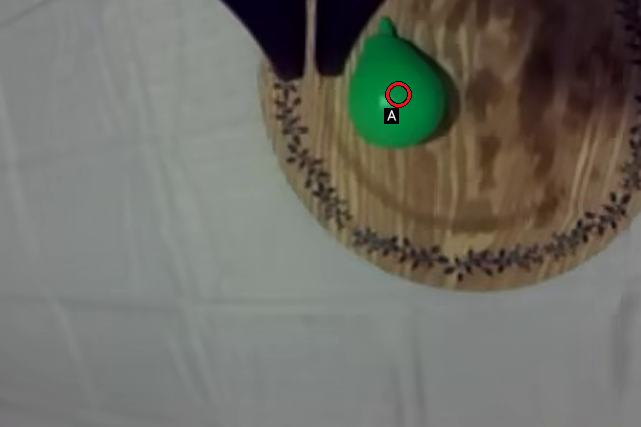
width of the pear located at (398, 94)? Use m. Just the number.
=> 0.083
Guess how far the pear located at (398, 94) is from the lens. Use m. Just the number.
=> 0.394
